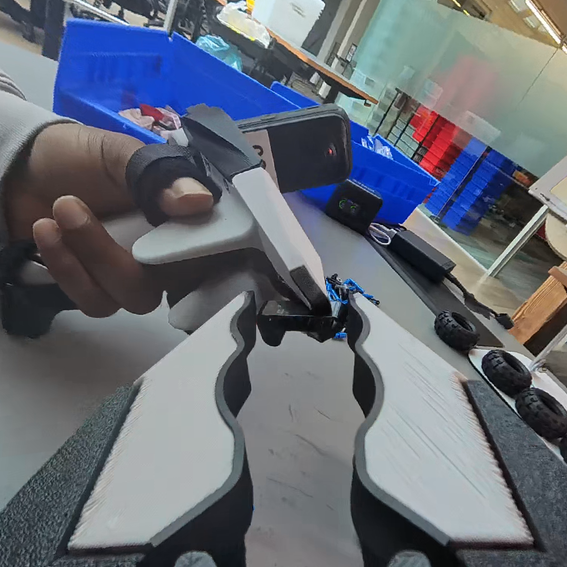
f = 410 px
How much distance lies between the spot at pixel (260, 498) and the spot at pixel (132, 133), point to point?
a) 18.0 cm
b) 119.9 cm
c) 33.8 cm
d) 63.7 cm
=> c) 33.8 cm
Check whether the spot at pixel (216, 366) lies at a greater depth than the spot at pixel (132, 133).
a) No
b) Yes
=> a) No
At what distance from the camera does the spot at pixel (315, 550) appear?
a) 116.7 cm
b) 63.9 cm
c) 34.9 cm
d) 19.1 cm
=> d) 19.1 cm
Hey, which is nearer the camera, the spot at pixel (75, 50) or the spot at pixel (260, 498)?
a) the spot at pixel (75, 50)
b) the spot at pixel (260, 498)
=> b) the spot at pixel (260, 498)
